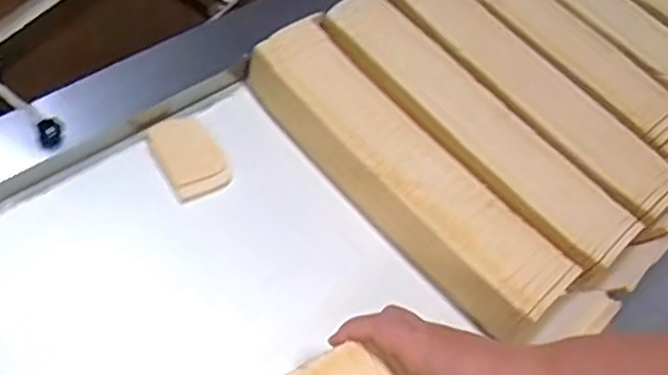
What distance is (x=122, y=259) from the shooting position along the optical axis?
60.9cm

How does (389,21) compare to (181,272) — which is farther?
(389,21)

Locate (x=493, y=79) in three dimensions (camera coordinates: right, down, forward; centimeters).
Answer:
(15.6, -10.7, 72.7)

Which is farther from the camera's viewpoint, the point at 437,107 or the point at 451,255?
the point at 437,107

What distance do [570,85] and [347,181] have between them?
0.829 feet

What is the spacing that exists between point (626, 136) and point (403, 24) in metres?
0.243

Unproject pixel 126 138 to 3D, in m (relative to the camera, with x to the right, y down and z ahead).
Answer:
(-0.189, -0.045, 0.640)

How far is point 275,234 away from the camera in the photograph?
652mm

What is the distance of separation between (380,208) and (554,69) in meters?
0.248

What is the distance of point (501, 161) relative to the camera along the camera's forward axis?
67.7 centimetres

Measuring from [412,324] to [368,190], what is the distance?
167 millimetres

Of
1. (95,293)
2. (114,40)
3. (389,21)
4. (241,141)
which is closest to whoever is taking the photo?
(95,293)

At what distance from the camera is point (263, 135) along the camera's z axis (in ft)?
2.236

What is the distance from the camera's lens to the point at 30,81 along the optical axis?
2.070 meters

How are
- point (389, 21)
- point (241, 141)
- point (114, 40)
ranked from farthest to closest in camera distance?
point (114, 40) → point (389, 21) → point (241, 141)

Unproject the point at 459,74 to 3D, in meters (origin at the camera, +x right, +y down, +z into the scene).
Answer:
(0.123, -0.112, 0.725)

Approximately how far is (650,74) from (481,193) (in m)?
0.280

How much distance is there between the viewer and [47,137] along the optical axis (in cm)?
62.7

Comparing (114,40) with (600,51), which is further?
(114,40)

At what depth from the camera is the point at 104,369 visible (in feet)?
1.889

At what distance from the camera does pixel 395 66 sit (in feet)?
2.335

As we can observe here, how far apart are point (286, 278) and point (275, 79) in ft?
0.612

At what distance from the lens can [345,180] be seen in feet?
2.200
